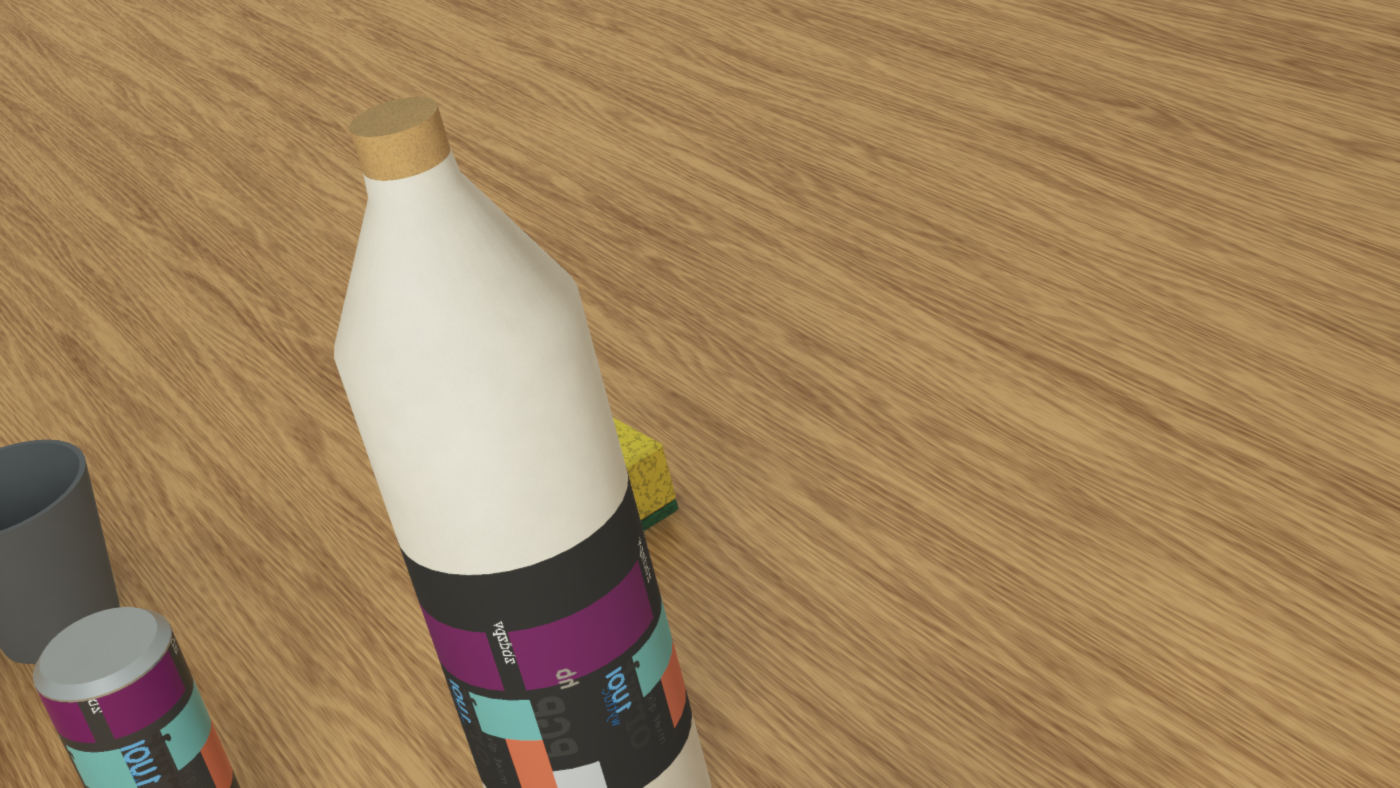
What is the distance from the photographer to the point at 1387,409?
0.935 metres

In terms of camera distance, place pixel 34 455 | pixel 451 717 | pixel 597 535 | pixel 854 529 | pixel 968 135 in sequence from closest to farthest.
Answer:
1. pixel 597 535
2. pixel 451 717
3. pixel 854 529
4. pixel 34 455
5. pixel 968 135

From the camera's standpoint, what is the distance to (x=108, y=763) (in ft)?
2.435

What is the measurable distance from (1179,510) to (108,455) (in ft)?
2.009

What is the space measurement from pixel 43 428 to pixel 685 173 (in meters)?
0.437

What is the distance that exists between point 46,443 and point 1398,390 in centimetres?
66.2

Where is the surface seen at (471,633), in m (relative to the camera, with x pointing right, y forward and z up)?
(-0.082, 0.715, -0.086)

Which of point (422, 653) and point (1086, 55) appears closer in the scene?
point (422, 653)

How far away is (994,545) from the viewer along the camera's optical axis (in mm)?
908

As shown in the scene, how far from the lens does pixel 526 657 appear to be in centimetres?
71.6

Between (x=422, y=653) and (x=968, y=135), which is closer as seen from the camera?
(x=422, y=653)

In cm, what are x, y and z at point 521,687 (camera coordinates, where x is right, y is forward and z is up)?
(-6.5, 72.4, -10.7)

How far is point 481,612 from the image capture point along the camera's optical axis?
70.7 centimetres

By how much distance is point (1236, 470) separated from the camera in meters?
0.919

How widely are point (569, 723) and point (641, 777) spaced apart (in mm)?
43

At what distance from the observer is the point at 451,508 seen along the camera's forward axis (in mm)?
684

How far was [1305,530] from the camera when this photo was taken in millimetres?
872
